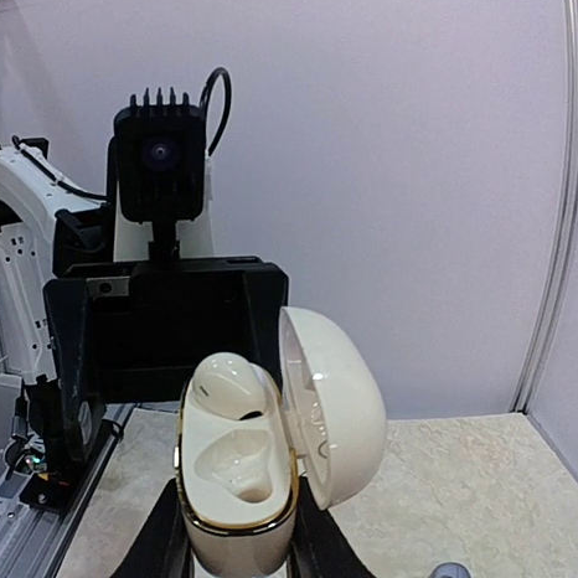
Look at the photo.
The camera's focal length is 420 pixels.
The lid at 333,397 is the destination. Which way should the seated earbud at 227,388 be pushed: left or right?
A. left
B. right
B
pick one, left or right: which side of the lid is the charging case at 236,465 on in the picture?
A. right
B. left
B
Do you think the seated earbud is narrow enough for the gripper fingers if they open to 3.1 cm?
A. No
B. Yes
B
